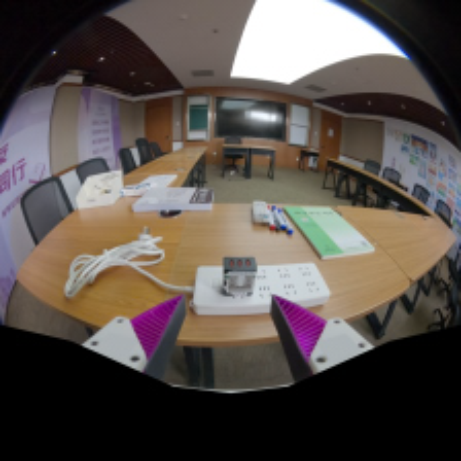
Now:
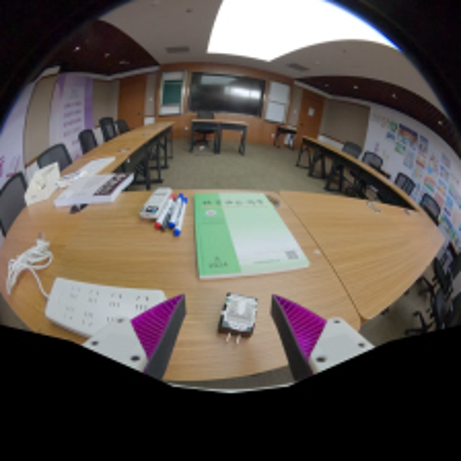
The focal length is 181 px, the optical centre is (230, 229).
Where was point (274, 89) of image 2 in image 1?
[295, 112]
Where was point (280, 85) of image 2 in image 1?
[300, 107]
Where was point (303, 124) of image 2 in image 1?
[324, 146]
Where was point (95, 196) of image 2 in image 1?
[191, 204]
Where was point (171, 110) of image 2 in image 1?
[199, 135]
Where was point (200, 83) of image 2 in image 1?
[223, 108]
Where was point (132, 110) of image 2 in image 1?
[160, 133]
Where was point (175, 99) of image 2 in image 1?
[202, 124]
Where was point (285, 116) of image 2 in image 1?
[307, 138]
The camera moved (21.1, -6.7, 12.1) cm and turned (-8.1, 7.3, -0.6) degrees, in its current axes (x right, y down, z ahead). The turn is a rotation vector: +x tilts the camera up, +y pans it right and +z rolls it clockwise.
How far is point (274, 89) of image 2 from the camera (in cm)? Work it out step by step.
Match in image 1: (295, 112)
Lens distortion: too large to triangulate
Depth by eye ≈ 434.4 cm
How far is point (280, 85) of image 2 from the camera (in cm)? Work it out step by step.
Match in image 1: (300, 107)
Lens distortion: too large to triangulate
Depth by eye ≈ 426.1 cm
